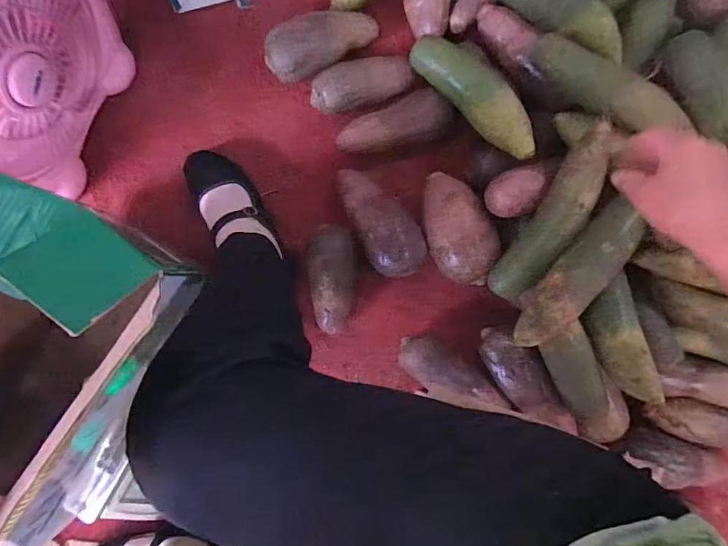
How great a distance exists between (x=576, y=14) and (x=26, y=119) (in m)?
0.702

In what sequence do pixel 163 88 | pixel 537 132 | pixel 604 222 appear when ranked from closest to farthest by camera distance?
1. pixel 604 222
2. pixel 537 132
3. pixel 163 88

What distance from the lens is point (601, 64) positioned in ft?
1.868

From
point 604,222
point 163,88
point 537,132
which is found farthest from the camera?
point 163,88

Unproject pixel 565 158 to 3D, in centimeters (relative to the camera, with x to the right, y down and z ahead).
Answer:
(25.3, -14.4, 59.4)

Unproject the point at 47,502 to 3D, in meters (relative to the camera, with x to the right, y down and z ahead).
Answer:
(-0.301, 0.218, 0.405)

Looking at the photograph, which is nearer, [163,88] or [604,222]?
[604,222]

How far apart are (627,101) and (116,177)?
0.694m

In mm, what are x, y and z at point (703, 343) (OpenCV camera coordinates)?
(421, 89, 594)

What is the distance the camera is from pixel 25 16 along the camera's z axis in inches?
18.81

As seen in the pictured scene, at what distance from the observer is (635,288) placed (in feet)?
1.951

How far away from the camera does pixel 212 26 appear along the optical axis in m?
0.697

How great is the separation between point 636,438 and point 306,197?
0.573 meters

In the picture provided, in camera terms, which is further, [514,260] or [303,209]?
[303,209]

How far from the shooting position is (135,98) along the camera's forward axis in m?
0.676

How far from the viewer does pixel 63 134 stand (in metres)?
0.595

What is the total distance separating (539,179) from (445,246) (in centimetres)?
14.2

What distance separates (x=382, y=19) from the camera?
676 millimetres

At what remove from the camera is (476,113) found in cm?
59.4

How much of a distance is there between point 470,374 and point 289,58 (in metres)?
0.511

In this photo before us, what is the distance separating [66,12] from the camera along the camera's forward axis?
54.1 cm

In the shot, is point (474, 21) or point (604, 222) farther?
point (474, 21)

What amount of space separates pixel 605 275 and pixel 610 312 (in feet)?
0.178
